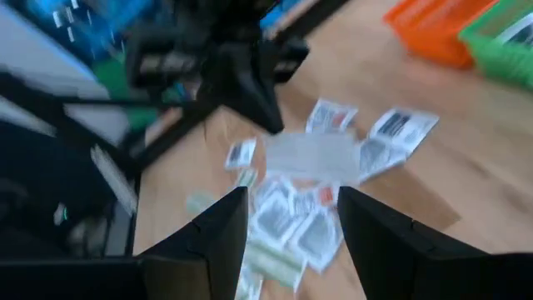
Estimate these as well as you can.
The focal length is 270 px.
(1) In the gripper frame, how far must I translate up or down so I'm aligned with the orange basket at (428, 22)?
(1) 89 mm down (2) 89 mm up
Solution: 2
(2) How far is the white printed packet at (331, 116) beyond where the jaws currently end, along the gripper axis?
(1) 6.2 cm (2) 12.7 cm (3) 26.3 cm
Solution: 3
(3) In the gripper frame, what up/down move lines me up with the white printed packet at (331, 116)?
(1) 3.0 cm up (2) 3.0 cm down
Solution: 2
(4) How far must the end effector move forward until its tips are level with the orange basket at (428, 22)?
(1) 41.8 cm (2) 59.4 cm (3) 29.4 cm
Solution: 3
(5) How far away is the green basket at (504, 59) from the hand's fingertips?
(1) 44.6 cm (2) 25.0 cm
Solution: 2
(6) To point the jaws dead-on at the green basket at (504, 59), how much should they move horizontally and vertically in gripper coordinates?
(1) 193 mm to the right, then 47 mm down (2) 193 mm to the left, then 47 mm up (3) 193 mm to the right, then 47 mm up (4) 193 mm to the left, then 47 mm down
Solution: 3
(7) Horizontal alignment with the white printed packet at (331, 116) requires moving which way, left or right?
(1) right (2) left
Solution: 1
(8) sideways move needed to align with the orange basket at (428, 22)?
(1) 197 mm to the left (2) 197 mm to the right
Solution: 2
